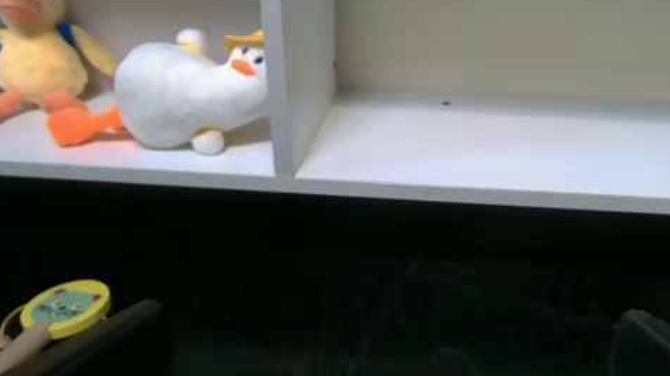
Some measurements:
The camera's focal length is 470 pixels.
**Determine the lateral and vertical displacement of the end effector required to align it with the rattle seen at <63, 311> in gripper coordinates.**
To line the gripper up with the rattle seen at <63, 311> in its own frame, it should move 215 millimetres to the left and 147 millimetres down.

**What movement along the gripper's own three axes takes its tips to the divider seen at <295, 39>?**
In the tool frame, the divider seen at <295, 39> is offset from the fingertips by 67 millimetres to the left, 7 millimetres up and 229 millimetres forward.

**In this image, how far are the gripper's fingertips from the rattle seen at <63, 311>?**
The distance separating the rattle seen at <63, 311> from the fingertips is 296 millimetres.

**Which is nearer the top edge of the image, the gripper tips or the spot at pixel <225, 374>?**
The gripper tips are nearer the top of the image than the spot at pixel <225, 374>.

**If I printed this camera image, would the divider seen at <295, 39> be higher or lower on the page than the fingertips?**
The divider seen at <295, 39> is higher in the camera image.

